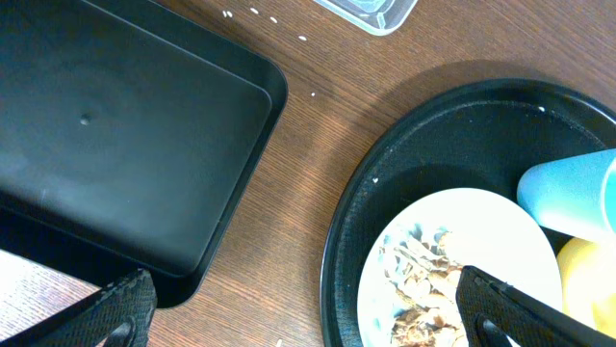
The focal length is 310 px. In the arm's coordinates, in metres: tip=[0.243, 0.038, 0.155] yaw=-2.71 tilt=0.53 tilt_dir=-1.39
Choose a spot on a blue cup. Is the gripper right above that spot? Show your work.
Blue cup: pixel (568, 186)
Going straight down, the gripper lands at: (277, 226)
Gap right in the image ≈ 0.215 m
Gap up in the image ≈ 0.035 m
Image right, in the arm's axes = (cos(yaw), sin(yaw)) = (cos(-2.71), sin(-2.71)) = (-0.908, -0.418)
Image up, in the arm's axes = (-sin(yaw), cos(yaw)) = (0.418, -0.908)
Move = gap right × image right + gap up × image up = 0.215 × (-0.908, -0.418) + 0.035 × (0.418, -0.908) = (-0.181, -0.122) m
New position = tip + move = (0.243, 0.038) + (-0.181, -0.122) = (0.062, -0.084) m
Length of the move = √((-0.181)² + (-0.122)²) = 0.218 m
Lined up (within 0.02 m)? 0.218 ≥ 0.02, so no
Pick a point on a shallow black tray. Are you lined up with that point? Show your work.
Shallow black tray: pixel (501, 125)
Going straight down, the gripper lands at: (277, 226)
Gap right in the image ≈ 0.208 m
Gap up in the image ≈ 0.093 m
Image right, in the arm's axes = (cos(yaw), sin(yaw)) = (cos(-2.71), sin(-2.71)) = (-0.908, -0.418)
Image up, in the arm's axes = (-sin(yaw), cos(yaw)) = (0.418, -0.908)
Move = gap right × image right + gap up × image up = 0.208 × (-0.908, -0.418) + 0.093 × (0.418, -0.908) = (-0.150, -0.171) m
New position = tip + move = (0.243, 0.038) + (-0.150, -0.171) = (0.093, -0.133) m
Length of the move = √((-0.150)² + (-0.171)²) = 0.227 m
Lined up (within 0.02 m)? 0.227 ≥ 0.02, so no
